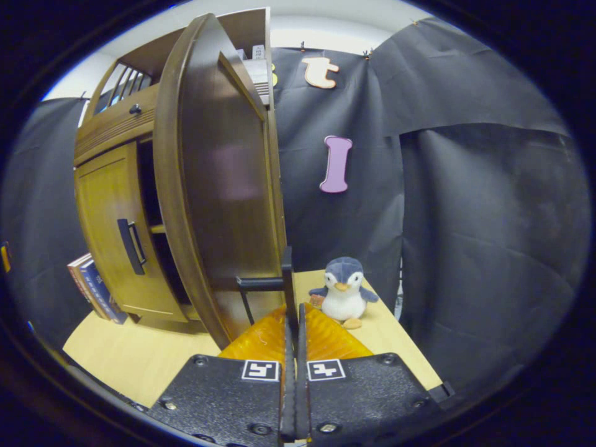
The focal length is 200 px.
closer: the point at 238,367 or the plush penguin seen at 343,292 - the point at 238,367
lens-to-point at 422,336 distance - 65.5 centimetres
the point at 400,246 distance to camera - 101.0 centimetres
